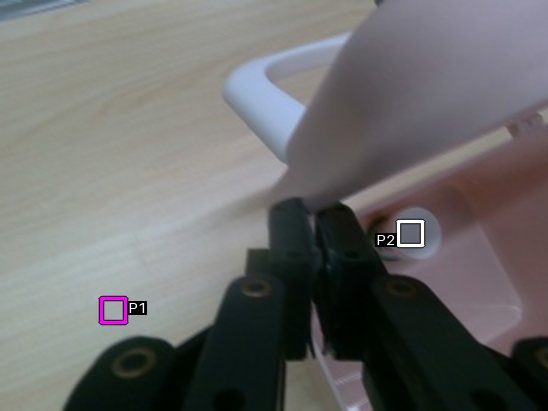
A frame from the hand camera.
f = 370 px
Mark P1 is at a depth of 297 millimetres.
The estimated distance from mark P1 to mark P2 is 241 millimetres.
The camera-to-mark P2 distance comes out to 282 millimetres.
